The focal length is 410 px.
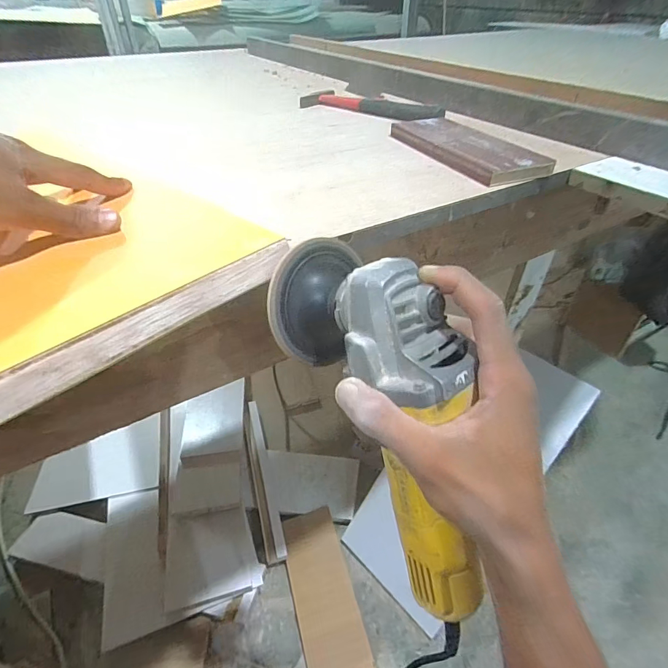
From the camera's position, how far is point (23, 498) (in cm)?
101.8

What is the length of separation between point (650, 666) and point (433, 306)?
96.9 cm

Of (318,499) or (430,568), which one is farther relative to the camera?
(318,499)

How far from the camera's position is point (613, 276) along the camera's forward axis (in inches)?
48.98

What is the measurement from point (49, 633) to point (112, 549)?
161 millimetres

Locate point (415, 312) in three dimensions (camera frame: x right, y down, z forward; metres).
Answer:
(0.047, -0.012, 0.235)

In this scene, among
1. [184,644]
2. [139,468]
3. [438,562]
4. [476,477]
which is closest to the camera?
[476,477]

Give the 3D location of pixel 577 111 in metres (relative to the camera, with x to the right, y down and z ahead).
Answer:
(0.291, -0.266, 0.491)

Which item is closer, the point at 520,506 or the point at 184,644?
the point at 520,506

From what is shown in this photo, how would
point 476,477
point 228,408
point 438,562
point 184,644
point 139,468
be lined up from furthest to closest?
1. point 228,408
2. point 139,468
3. point 184,644
4. point 438,562
5. point 476,477

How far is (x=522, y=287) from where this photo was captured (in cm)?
75.7

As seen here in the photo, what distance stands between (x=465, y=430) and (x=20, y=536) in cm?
111.8

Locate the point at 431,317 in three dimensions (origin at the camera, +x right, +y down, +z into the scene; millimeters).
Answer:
(56, -9, 237)

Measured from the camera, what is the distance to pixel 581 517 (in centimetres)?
96.1

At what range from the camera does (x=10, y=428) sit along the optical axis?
1.178ft

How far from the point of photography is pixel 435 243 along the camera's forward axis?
0.519 metres

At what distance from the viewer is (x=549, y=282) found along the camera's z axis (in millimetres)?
1577

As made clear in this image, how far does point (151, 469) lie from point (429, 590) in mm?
918

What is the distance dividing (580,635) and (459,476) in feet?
0.363

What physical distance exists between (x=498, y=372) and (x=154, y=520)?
94.7 centimetres

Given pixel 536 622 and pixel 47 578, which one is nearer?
pixel 536 622

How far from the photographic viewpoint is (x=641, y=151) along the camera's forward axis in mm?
456

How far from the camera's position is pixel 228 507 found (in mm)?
906
